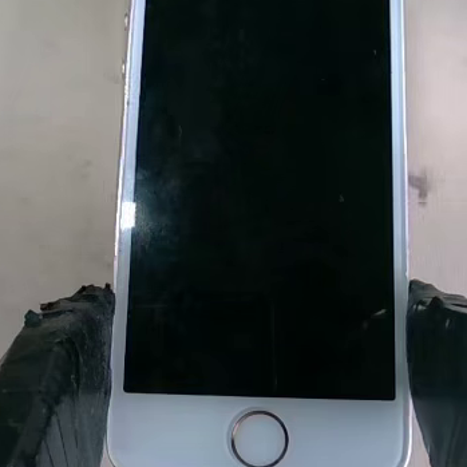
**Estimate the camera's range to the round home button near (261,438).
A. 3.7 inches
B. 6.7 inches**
A

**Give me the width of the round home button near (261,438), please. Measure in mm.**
10 millimeters

